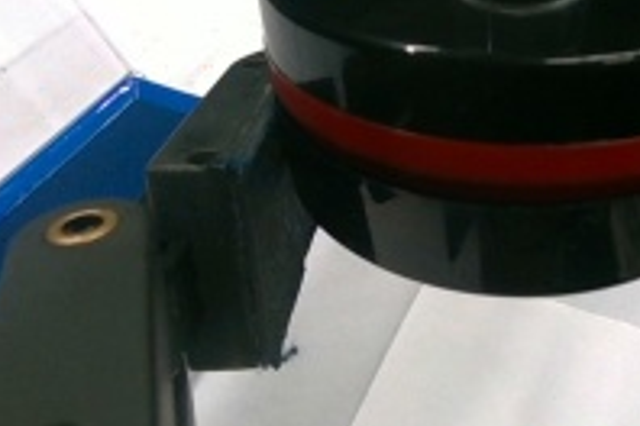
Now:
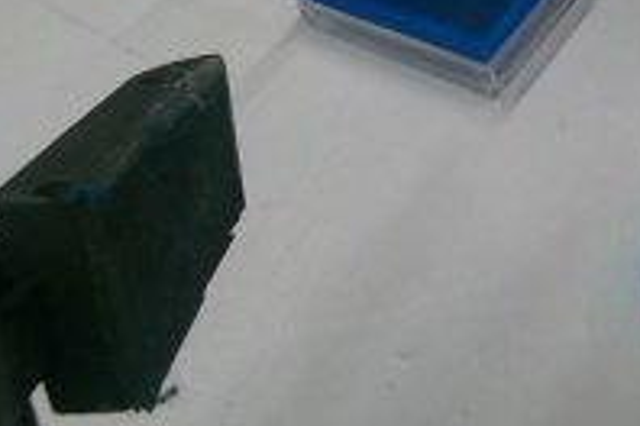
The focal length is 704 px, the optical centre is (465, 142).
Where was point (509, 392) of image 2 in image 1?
out of view
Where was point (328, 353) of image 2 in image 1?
out of view
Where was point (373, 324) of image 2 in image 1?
out of view
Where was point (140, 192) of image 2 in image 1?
on the gripper
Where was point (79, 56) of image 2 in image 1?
out of view
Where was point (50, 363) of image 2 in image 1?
on the gripper
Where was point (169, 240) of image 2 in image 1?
on the gripper
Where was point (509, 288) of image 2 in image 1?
out of view
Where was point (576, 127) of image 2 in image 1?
out of view
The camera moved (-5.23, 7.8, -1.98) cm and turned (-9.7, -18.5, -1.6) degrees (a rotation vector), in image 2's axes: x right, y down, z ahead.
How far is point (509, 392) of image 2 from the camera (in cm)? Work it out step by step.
In image 1: out of view, so can't triangulate
Depth by eye ≈ 16.2 cm
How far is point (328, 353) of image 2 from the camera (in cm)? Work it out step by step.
In image 1: out of view, so can't triangulate
Depth by eye ≈ 17.8 cm
